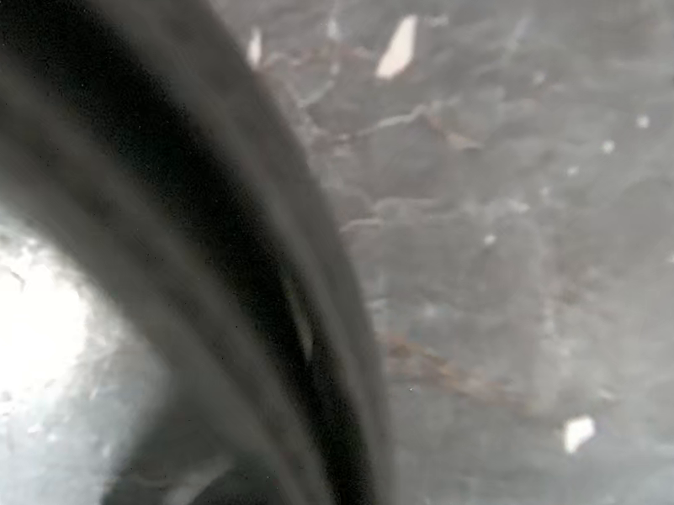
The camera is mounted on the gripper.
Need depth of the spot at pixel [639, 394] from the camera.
9.4 centimeters
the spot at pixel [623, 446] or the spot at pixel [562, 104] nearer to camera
the spot at pixel [562, 104]
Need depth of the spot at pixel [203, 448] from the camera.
8.4 centimeters
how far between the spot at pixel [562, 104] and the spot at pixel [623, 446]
5.2 centimeters
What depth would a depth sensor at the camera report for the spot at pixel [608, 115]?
7.8 centimeters
